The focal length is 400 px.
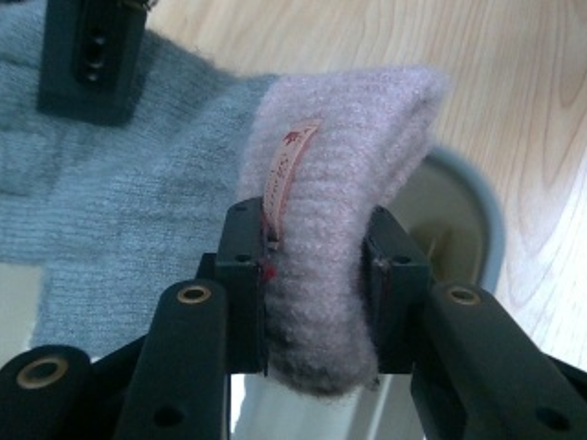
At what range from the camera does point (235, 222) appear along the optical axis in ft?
0.301

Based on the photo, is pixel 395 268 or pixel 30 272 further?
pixel 30 272

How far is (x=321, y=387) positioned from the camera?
0.086m

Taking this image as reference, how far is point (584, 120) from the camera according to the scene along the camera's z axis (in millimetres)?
224

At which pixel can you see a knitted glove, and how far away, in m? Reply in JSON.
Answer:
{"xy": [118, 211], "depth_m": 0.123}

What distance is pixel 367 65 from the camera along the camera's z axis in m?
0.271

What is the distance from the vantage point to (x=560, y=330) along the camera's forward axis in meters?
0.196

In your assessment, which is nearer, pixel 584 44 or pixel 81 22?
pixel 81 22

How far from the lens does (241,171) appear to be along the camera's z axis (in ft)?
0.409

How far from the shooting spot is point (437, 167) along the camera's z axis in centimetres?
15.4

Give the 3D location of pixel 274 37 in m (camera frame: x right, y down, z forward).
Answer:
(-0.015, -0.138, 0.299)

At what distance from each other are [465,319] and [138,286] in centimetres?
8.7

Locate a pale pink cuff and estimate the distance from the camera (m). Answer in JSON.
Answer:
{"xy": [338, 239], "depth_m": 0.088}

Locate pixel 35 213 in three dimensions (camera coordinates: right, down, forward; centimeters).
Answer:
(-8.7, -0.2, 12.8)

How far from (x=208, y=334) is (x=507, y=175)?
214 millimetres

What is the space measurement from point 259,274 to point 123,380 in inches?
1.16

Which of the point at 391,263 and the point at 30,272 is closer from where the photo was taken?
the point at 391,263

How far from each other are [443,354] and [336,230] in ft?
0.110

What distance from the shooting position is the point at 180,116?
14.3 centimetres
